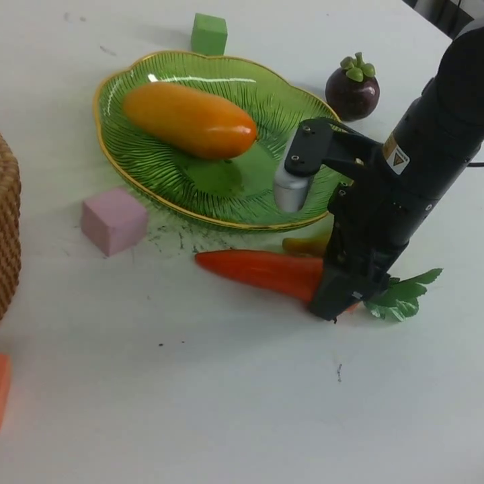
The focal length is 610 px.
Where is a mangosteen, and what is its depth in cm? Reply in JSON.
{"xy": [353, 90], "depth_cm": 68.4}
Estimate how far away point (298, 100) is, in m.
0.653
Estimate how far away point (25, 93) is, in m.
0.580
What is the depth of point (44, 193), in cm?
50.5
